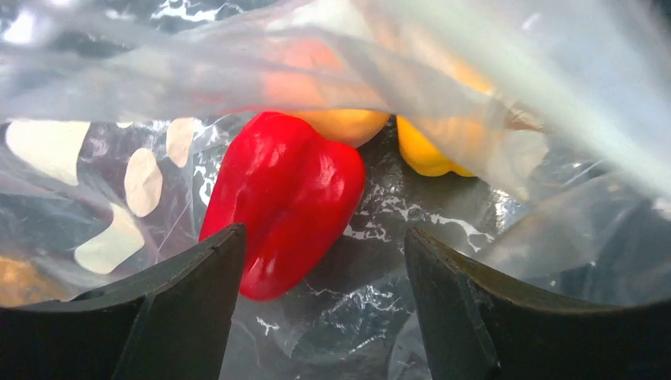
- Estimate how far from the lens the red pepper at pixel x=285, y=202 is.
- 17.5 cm
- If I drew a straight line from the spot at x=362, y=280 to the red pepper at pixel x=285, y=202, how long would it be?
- 7.5 cm
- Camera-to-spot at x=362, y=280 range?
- 21.1 cm
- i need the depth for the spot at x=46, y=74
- 28.9 cm
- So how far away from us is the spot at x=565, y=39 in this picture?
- 22.0 cm
